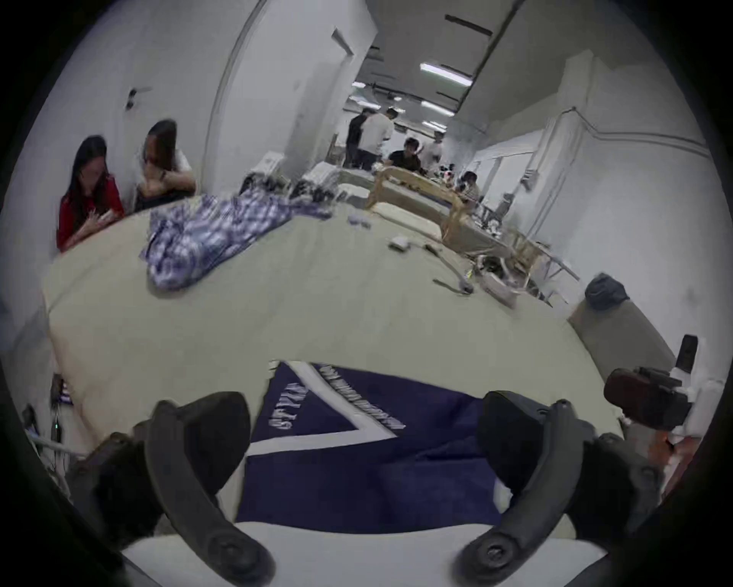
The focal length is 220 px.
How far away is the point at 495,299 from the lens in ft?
2.235

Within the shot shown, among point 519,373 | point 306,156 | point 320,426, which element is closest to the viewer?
point 320,426

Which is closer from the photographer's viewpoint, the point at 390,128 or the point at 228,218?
the point at 228,218

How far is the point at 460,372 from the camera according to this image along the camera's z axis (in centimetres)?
35.4

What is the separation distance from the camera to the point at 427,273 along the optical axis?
0.644 metres

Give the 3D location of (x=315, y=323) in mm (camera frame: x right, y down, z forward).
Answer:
(-81, 46, 339)

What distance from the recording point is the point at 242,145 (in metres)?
1.495

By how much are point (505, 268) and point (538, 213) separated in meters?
3.400

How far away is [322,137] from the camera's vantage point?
278.3 cm

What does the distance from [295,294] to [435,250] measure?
25.34 inches

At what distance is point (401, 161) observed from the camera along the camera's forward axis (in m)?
2.953

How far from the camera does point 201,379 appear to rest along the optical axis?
0.650ft

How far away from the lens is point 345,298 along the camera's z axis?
16.38 inches

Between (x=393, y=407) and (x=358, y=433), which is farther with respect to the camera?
(x=393, y=407)

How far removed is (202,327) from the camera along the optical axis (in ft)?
0.824

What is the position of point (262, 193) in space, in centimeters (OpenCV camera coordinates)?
(-34.5, -33.2, 61.6)

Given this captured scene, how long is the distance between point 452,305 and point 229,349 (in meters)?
0.500

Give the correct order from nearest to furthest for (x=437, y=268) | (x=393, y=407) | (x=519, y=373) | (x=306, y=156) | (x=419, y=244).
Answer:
(x=393, y=407)
(x=519, y=373)
(x=437, y=268)
(x=419, y=244)
(x=306, y=156)

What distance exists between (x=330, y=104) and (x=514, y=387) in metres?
3.742

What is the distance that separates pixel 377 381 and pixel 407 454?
10.9 cm

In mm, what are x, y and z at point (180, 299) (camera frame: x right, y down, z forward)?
(-301, 8, 268)

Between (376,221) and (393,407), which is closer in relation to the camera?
(393,407)

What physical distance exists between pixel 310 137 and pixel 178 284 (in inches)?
126.46
